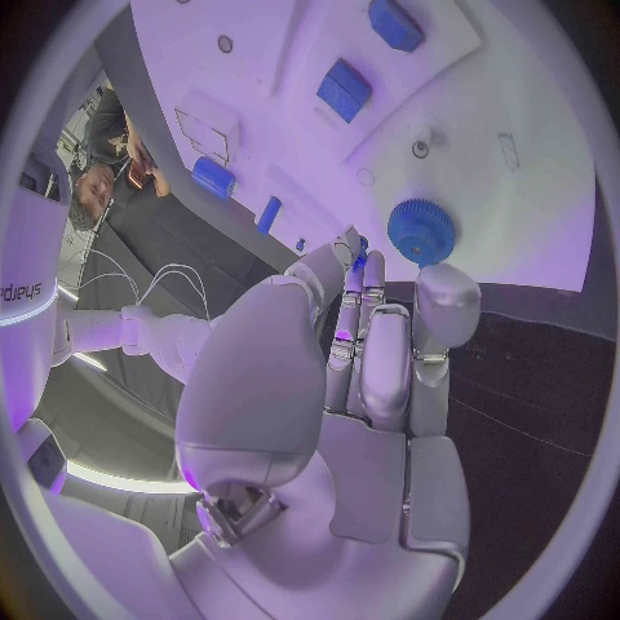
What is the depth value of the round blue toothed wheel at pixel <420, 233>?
12.2 centimetres

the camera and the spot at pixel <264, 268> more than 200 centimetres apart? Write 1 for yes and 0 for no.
0

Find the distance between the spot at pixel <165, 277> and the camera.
87.9 centimetres

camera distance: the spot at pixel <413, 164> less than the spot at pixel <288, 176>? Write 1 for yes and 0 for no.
1

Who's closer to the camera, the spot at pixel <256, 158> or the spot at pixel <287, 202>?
the spot at pixel <256, 158>

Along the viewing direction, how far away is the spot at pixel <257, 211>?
25.8 centimetres

